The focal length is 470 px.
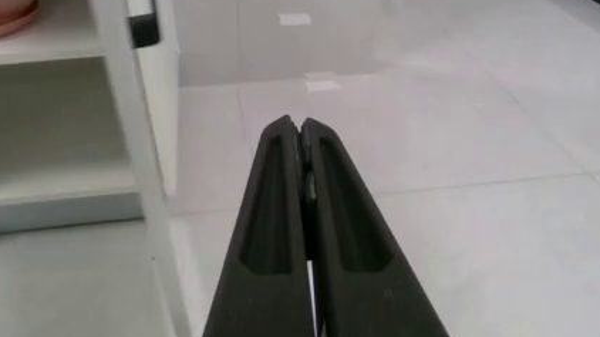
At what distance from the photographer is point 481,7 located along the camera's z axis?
5.363 feet

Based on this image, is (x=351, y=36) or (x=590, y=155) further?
(x=351, y=36)

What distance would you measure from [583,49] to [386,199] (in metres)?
0.927

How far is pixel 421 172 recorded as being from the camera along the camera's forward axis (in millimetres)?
1056

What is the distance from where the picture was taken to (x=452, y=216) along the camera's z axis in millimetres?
967

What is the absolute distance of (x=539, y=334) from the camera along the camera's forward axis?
0.789 m

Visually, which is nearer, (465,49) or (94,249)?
(94,249)

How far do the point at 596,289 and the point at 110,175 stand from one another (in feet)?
2.903

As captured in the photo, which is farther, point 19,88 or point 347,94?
point 347,94

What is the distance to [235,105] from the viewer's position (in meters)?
1.206

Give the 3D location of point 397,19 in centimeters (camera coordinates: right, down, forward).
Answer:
(32.7, -50.6, 157.4)

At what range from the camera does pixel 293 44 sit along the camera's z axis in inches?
52.86

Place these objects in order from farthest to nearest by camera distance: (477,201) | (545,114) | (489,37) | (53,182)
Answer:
(489,37)
(545,114)
(477,201)
(53,182)

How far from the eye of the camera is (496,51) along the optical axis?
143.1 cm

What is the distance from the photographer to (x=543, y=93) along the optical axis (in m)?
1.285

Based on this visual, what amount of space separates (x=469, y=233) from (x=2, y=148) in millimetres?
928

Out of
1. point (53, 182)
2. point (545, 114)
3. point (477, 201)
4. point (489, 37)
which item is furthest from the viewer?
point (489, 37)

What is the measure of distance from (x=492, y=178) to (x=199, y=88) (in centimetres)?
77.1

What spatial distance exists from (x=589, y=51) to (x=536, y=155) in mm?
564

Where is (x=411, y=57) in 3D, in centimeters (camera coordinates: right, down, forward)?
(33.1, -33.2, 140.0)

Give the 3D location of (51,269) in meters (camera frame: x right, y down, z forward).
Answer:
(-0.453, 0.185, 0.823)

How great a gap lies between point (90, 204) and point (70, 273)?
13.1cm

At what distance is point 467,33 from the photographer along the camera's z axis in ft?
4.942
